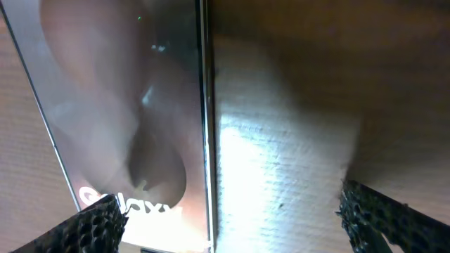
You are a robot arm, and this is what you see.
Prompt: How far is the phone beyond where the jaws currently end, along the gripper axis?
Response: 20 mm

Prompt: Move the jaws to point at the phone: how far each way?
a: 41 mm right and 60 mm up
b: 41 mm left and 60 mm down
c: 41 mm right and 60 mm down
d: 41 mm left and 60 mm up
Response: d

